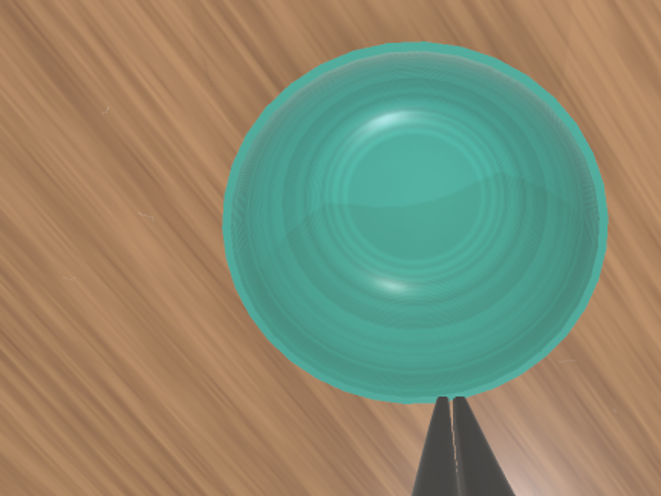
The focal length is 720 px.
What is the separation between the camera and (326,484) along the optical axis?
14.15 inches

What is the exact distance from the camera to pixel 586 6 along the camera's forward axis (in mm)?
265

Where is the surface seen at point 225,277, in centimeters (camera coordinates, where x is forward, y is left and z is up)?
(32.5, 4.6, -1.3)

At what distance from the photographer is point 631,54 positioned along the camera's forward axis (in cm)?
27.0

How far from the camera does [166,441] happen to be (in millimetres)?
360

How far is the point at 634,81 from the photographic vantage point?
0.896ft

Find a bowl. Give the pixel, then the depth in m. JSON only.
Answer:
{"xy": [415, 222], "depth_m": 0.301}

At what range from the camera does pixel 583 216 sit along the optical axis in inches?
10.06

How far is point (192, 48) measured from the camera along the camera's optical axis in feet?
0.948

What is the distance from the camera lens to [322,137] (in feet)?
0.927

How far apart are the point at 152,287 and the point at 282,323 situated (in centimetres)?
7.9

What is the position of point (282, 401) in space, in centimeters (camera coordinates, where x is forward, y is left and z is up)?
(34.5, 2.2, -7.2)
